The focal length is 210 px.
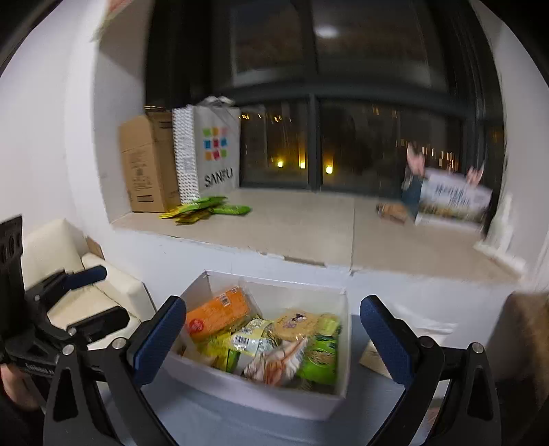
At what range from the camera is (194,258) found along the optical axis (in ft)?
1.785

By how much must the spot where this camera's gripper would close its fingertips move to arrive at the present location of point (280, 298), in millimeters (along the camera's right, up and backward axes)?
(19, -80, -261)

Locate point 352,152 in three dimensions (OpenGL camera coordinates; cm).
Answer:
(34.2, 35.0, -77.9)

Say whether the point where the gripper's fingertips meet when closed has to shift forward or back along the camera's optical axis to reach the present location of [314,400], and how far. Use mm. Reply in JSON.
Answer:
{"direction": "forward", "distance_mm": 55}

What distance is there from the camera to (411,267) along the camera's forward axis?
36.6 cm

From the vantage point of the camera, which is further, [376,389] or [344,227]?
[344,227]

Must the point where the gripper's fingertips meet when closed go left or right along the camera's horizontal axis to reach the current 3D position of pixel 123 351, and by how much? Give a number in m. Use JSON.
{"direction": "left", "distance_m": 0.057}

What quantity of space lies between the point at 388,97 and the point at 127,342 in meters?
0.935

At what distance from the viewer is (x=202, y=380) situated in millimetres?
238

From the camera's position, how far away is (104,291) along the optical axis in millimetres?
833

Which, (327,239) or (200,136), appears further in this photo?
(200,136)

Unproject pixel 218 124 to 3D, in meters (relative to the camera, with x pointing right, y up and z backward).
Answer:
(-0.217, 0.466, -0.766)

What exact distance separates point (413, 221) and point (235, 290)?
0.589m

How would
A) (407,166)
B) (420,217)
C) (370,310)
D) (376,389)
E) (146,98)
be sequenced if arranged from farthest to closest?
1. (146,98)
2. (407,166)
3. (420,217)
4. (376,389)
5. (370,310)

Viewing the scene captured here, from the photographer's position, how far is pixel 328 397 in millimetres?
177

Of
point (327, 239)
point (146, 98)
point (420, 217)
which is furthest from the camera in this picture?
point (146, 98)

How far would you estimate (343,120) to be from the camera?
73.4 centimetres

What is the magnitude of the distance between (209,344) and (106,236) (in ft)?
2.607

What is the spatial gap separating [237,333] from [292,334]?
0.329ft

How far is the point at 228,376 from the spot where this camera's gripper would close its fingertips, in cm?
16.0

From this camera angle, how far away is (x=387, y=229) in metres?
0.532

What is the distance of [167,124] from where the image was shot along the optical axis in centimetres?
64.2

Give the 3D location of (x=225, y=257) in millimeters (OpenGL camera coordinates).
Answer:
(-107, -49, -497)

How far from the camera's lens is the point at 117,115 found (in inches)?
23.64

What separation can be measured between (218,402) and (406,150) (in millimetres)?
991

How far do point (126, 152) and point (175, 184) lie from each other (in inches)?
10.46

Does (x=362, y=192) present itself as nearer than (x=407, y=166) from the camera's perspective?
No
